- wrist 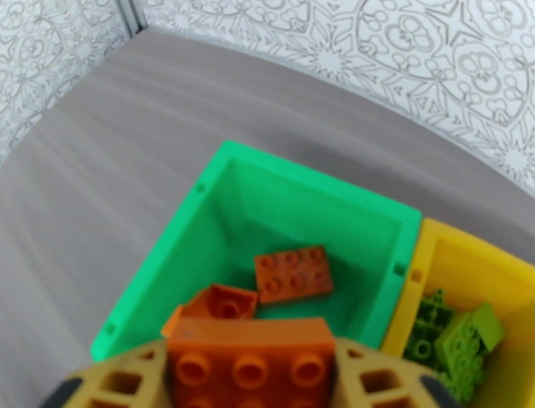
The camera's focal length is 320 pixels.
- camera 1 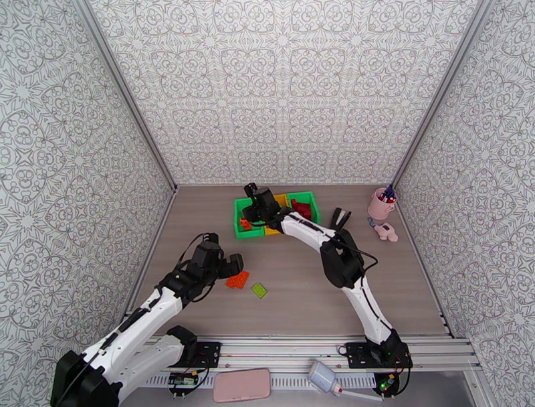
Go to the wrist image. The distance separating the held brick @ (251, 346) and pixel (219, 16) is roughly 41.0cm.
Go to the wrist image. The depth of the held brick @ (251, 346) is 7.3cm.
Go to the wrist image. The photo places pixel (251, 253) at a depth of 22.6cm.
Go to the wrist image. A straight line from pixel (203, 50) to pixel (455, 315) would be 39.2cm long.
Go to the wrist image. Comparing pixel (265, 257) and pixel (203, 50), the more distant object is pixel (203, 50).
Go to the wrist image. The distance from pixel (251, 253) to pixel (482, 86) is 26.5cm.
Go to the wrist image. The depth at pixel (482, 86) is 22.7cm.
